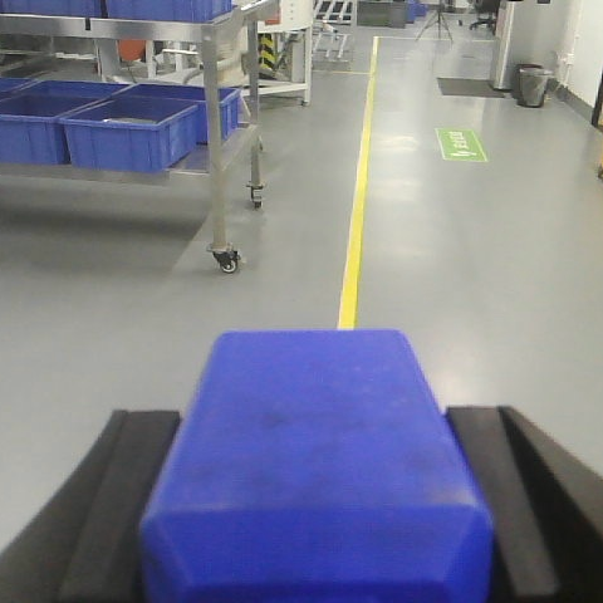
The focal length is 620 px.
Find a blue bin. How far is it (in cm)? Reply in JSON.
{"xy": [317, 483], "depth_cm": 8.1}
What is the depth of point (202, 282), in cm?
218.5
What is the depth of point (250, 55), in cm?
266.5
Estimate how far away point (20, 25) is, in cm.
196.9
